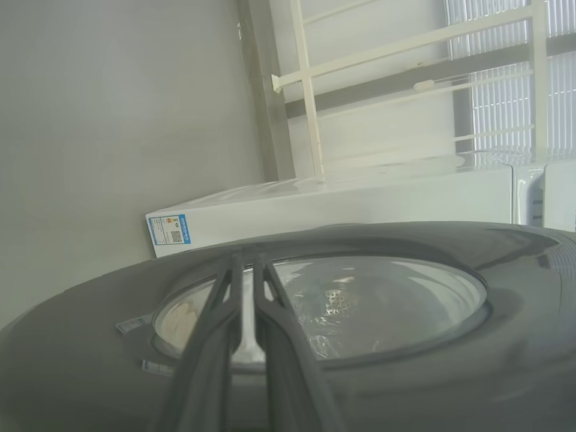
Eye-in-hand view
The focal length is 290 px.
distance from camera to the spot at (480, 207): 440 mm
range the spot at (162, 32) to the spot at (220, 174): 447 mm
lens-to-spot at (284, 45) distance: 1306 mm
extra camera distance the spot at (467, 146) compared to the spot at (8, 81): 816 mm
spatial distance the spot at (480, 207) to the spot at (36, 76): 764 mm
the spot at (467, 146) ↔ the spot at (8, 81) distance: 1436 mm
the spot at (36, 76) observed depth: 477 mm
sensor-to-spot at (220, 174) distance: 1016 mm
